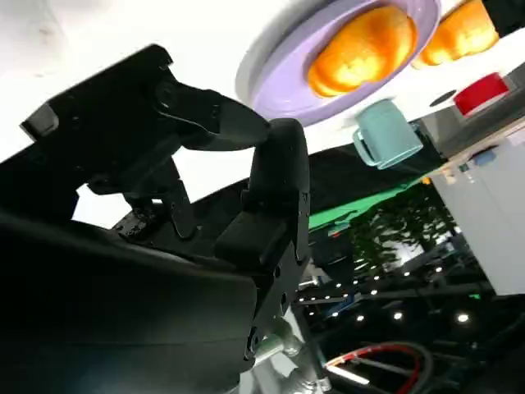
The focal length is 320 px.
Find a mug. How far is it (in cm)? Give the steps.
Position in the image: (390, 139)
Opposite edges: (358, 151), (406, 121)
Apparent span = √((406 - 358)² + (151 - 121)²) = 57 px
True span ≈ 8.8 cm
Distance from the camera = focal length × true span / apparent span = 320 × 8.8 / 57 = 49.4 cm
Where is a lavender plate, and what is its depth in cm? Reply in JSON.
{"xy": [283, 94], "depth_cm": 34.5}
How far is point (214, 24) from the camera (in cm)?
21.6
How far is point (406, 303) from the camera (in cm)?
458.8
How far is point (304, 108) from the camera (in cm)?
38.9
